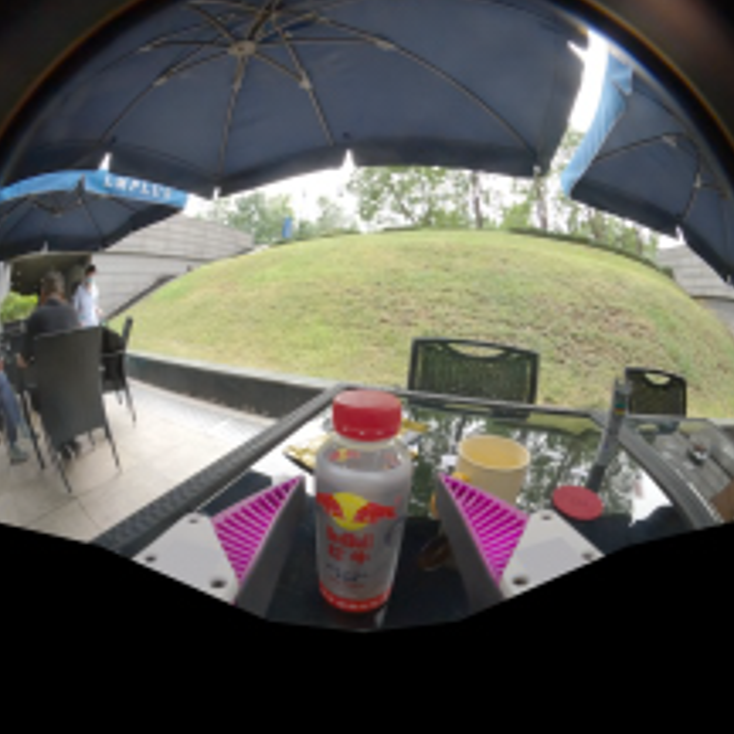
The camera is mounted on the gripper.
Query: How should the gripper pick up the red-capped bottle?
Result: Close the jaws gently around the sides of its body and keep it upright, without squeezing hard enough to crush it.
Query: Can you tell how far the worktop at (195, 494) is from the camera (m)? Number only.
Result: 0.300
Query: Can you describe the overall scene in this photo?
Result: This is an outdoor seating area with dark chairs and a glossy table under large dark blue umbrellas, facing a grassy mound with trees behind it. A bottle with a red cap stands between the gripper's jaws, with a yellow mug and a round red object further back on the table. A couple of people can be seen on the left.
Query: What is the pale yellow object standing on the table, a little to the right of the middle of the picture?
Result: A mug
